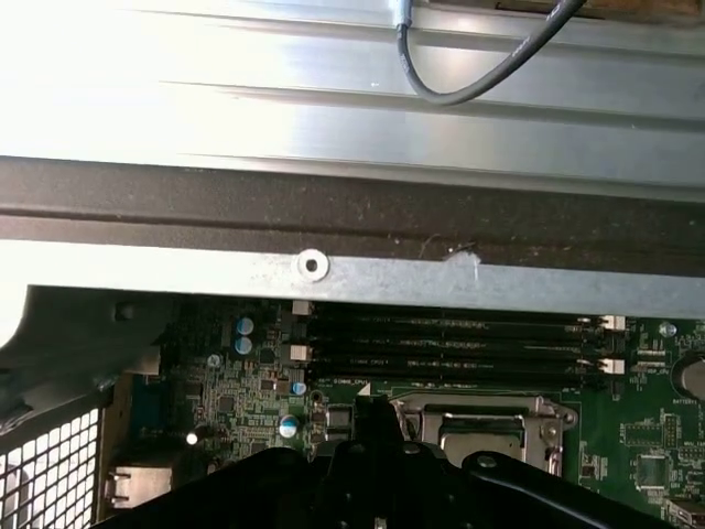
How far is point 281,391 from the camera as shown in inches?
8.35

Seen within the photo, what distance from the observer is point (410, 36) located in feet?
0.834

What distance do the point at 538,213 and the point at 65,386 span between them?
12.6 centimetres

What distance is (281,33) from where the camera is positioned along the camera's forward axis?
0.250 metres

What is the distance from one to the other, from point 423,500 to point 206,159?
0.700 ft

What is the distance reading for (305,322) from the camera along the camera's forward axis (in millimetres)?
207

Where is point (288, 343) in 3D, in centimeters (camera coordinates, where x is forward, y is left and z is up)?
(21.3, 3.0, -3.4)

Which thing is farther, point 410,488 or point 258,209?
point 410,488

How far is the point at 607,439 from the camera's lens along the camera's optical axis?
0.222 meters

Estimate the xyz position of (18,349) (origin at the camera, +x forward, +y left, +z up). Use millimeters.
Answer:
(82, 63, -15)

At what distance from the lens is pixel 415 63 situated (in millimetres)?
254

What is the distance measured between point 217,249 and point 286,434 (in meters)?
0.161

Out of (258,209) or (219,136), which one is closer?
(258,209)

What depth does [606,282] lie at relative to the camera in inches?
2.71

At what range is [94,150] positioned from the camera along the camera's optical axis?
0.238 meters

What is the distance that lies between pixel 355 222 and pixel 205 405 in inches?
7.01

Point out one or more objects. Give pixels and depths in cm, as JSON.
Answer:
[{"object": "socket", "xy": [485, 423], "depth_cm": 21.4}, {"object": "case wall", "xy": [353, 270], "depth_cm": 6.7}]

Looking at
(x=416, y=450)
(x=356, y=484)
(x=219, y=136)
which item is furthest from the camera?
(x=219, y=136)
